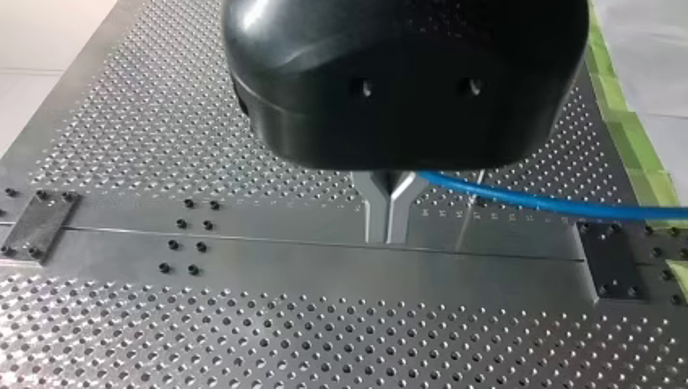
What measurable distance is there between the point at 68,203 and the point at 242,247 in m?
0.214

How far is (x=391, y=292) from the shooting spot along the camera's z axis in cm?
50.6

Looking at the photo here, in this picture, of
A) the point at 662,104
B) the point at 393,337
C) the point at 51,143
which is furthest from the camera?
the point at 662,104

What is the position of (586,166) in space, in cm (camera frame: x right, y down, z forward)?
(30.1, -5.6, 63.0)

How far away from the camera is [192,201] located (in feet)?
1.893

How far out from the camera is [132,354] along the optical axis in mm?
461

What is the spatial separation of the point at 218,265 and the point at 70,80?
420 mm

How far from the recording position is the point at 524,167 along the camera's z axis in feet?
2.051

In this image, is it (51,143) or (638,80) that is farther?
(638,80)

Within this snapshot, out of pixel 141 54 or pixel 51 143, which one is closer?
pixel 51 143

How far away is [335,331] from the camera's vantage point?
1.564 ft

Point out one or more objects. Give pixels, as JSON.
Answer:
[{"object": "blue cable", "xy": [536, 203]}]

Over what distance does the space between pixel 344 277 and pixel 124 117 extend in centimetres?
39.5

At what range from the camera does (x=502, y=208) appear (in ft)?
1.911

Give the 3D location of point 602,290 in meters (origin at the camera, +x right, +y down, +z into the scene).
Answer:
(0.257, 0.082, 0.503)

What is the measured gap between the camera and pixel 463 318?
1.601ft

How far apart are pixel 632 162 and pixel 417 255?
32.2cm

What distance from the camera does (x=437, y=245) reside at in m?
0.545
